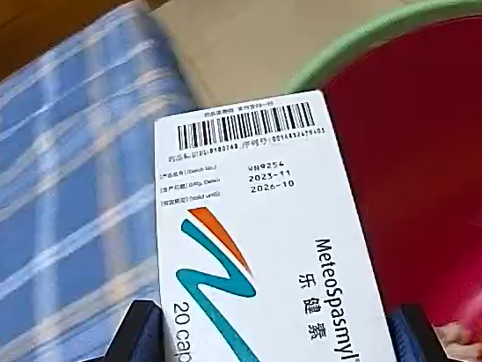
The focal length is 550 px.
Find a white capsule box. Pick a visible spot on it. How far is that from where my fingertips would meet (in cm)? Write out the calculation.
Where the fingertips would meet: pixel (286, 324), depth ≈ 12.9 cm
White capsule box: pixel (268, 268), depth ≈ 12.1 cm
Ahead = object depth - fingertip depth = 12.1 - 12.9 = -0.8 cm
Right of the fingertips ≈ -0.4 cm
Down from the fingertips ≈ -1.5 cm
Straight-line distance = √(ahead² + right² + down²) = √((-0.8)² + (-0.4)² + (-1.5)²) = 1.7 cm
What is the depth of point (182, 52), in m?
1.545
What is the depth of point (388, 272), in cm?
38.9
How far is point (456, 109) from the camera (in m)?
0.320
